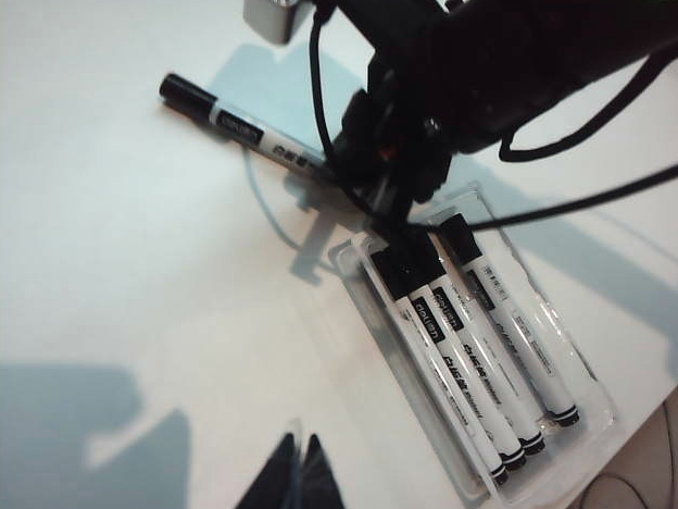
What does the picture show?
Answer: A dark robotic arm with cables is at a loose marker beside a clear plastic case of markers on a white surface, with dark gripper tips at the bottom edge.
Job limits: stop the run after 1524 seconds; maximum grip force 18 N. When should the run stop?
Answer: After 1524 seconds
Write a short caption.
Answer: A robot arm reaches over markers on a white surface.
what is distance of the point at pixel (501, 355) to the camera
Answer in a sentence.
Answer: The estimated depth of the point at pixel (501, 355) from the camera is 11.8 inches.
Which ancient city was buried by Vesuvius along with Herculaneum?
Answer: Pompeii
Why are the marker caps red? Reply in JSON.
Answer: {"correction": "The marker caps are not red; they are black."}
